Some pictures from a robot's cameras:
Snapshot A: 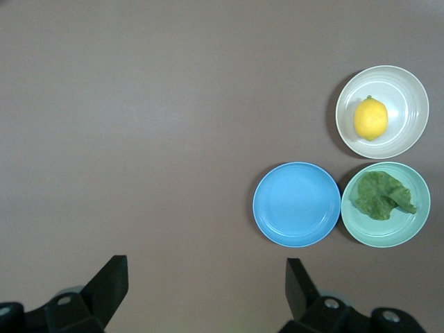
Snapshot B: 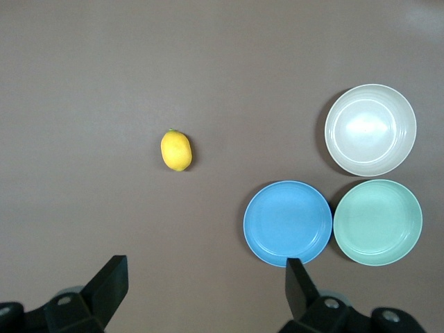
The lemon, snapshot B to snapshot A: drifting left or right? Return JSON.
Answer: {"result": "right"}
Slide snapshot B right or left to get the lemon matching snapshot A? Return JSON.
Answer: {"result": "right"}
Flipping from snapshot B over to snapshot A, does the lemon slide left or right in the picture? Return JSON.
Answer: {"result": "right"}
